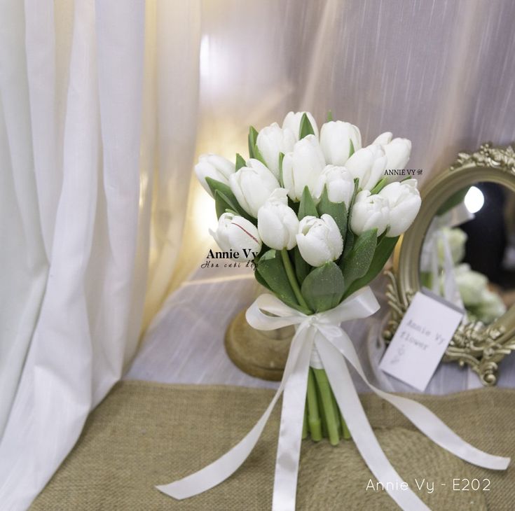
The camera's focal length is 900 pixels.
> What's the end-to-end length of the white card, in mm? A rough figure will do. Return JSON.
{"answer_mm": 93}
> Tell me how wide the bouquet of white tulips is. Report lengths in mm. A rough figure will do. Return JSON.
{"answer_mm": 167}
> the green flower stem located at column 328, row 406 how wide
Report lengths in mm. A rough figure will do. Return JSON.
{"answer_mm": 9}
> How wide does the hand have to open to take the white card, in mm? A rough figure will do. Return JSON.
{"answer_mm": 53}
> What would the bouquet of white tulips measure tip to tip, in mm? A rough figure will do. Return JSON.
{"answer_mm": 269}
